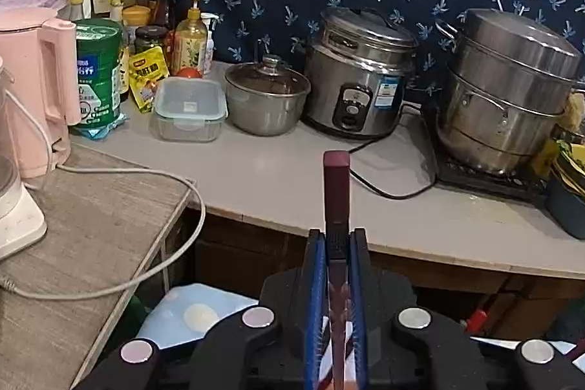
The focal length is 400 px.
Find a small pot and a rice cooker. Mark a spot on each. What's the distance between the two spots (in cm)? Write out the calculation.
Small pot: pixel (265, 94), depth ≈ 79.2 cm
Rice cooker: pixel (359, 71), depth ≈ 82.1 cm
Gap across the image ≈ 19.7 cm
Depth gap = 82.1 − 79.2 = 2.9 cm
Total distance = √(gap across the image² + depth gap²) = √(19.7² + 2.9²) = 19.9 cm
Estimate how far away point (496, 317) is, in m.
0.90
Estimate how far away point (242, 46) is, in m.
1.15
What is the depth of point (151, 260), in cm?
44.5
